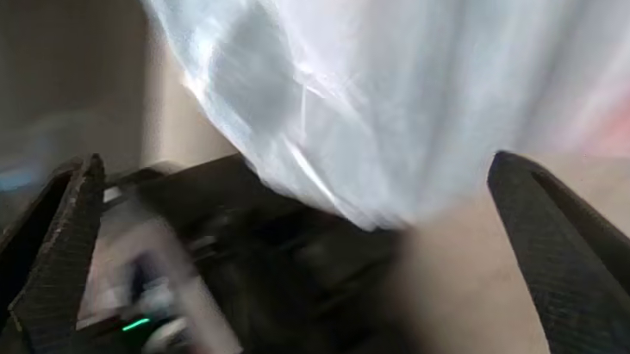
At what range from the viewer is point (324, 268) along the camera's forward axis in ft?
1.90

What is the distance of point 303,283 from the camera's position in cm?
56.9

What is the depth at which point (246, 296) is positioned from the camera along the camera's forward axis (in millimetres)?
532

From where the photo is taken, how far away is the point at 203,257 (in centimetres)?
54.1

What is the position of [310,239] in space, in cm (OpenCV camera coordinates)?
(-0.6, 6.7, 59.5)

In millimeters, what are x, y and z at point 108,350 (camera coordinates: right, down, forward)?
(-205, 172, 530)

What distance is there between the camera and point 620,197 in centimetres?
40.1

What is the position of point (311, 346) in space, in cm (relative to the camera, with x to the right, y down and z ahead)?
(-0.4, 16.3, 53.4)

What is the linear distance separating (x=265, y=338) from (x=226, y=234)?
0.11m

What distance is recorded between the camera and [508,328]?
0.53 metres

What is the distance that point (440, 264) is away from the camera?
0.57 metres

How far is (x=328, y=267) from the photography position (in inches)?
22.79

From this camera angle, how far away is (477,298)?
54.7 cm
